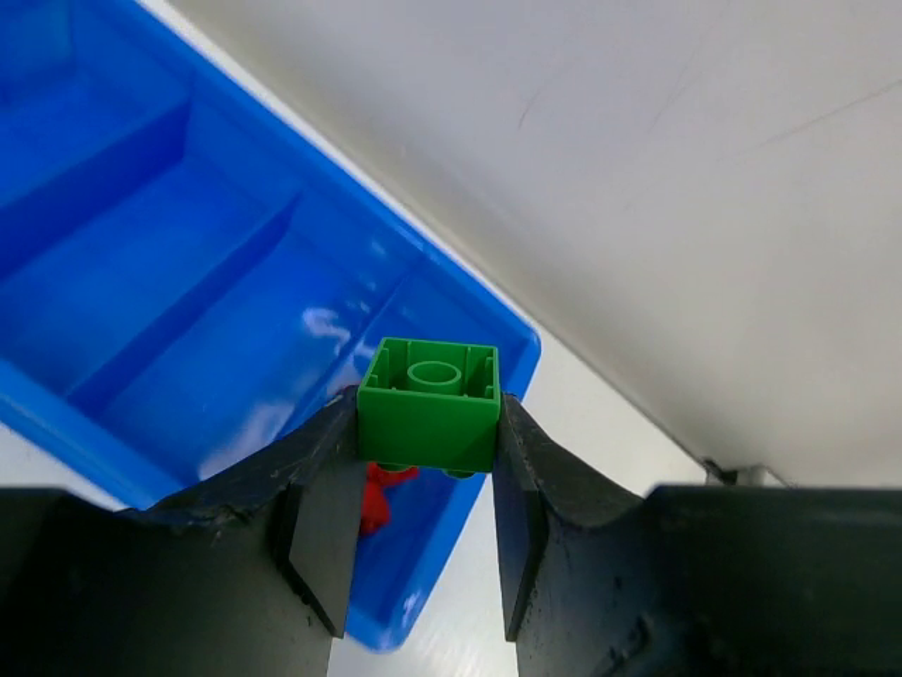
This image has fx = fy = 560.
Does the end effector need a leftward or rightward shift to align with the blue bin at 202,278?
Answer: left
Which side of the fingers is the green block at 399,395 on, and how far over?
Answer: left 0.6 centimetres
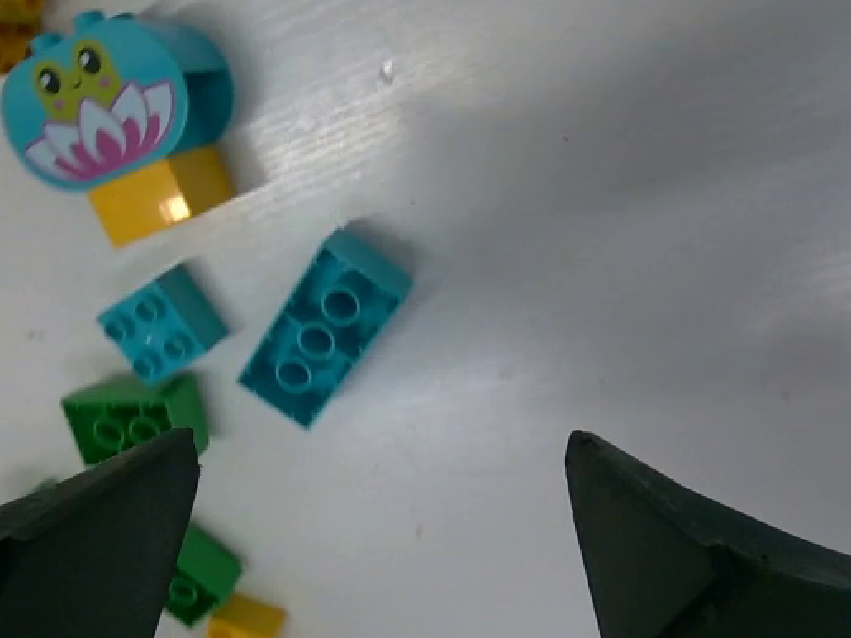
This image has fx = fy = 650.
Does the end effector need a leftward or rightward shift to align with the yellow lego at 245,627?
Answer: left
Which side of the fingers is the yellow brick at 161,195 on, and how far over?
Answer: left 6.8 centimetres
